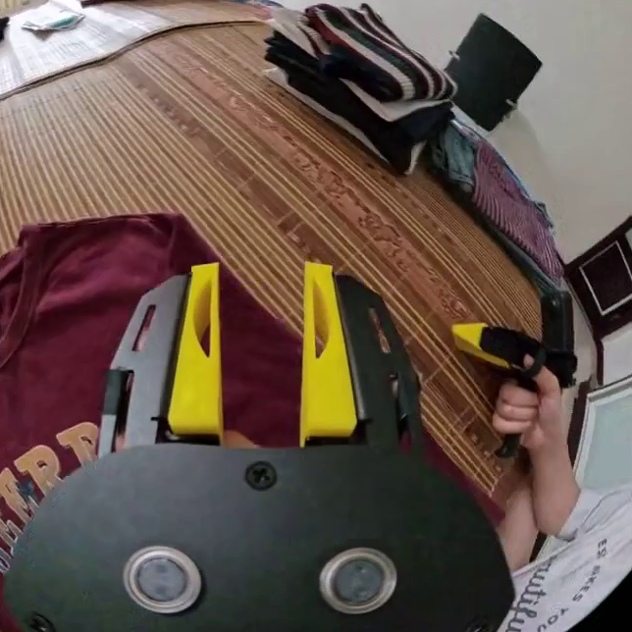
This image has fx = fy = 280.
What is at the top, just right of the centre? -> It is a stack of folded clothes.
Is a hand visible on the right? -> Yes, it is
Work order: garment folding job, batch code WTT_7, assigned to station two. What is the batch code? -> The batch code is WTT_7.
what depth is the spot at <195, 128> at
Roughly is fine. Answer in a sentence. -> The z-distance from the camera to the spot at <195, 128> is 13 inches.
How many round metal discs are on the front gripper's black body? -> Two discs
